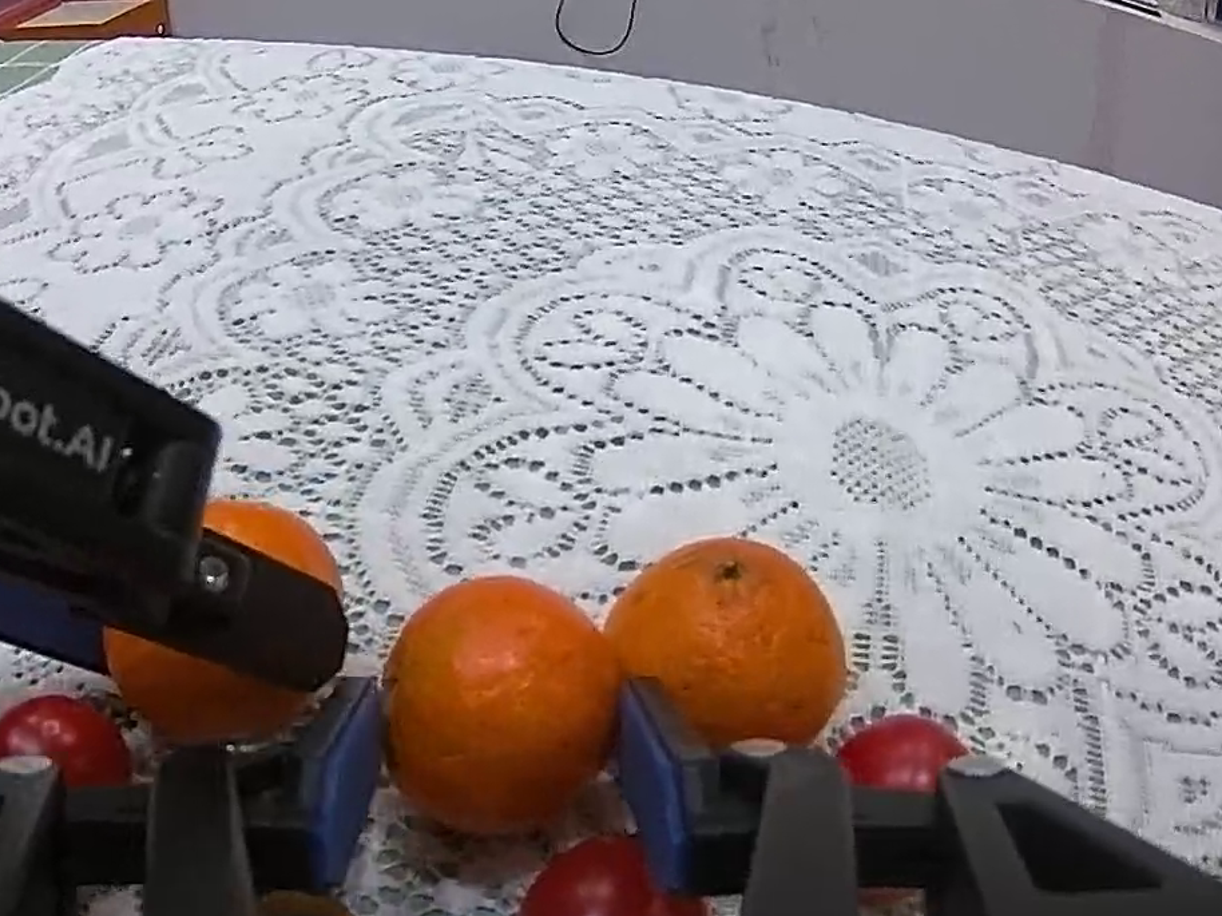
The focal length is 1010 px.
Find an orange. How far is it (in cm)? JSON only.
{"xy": [499, 677], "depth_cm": 13.9}
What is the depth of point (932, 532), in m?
0.232
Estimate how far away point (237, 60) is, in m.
0.508
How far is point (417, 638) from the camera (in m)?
0.148
